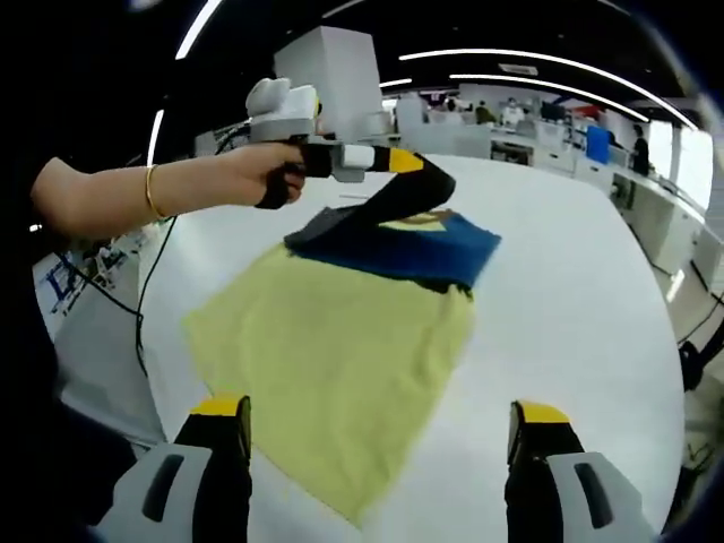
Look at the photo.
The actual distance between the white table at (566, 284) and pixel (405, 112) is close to 2.540 m.
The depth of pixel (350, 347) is 0.219 m.
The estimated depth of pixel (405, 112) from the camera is 1.979 m.
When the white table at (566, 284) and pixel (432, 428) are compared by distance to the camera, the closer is pixel (432, 428).
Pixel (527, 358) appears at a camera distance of 0.176 m.
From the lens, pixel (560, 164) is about 1.384 m away.
